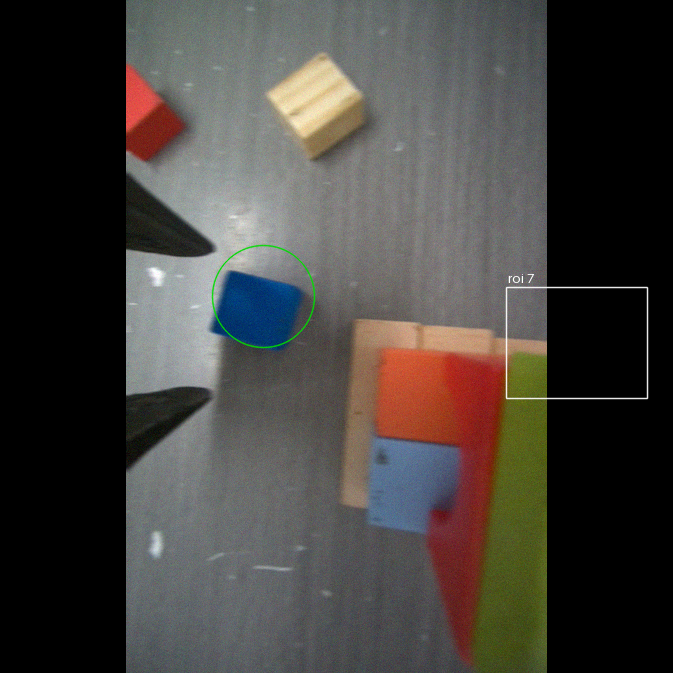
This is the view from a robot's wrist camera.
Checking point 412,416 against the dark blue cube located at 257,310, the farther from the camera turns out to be the dark blue cube located at 257,310.
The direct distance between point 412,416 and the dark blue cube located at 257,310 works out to 6.8 centimeters.
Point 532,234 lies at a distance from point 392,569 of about 15.3 centimeters.
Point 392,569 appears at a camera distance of 10.0 centimeters.
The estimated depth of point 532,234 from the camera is 10.0 centimeters.
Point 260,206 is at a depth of 11.9 centimeters.
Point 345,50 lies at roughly 11.9 centimeters from the camera.
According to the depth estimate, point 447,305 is 10.3 centimeters from the camera.
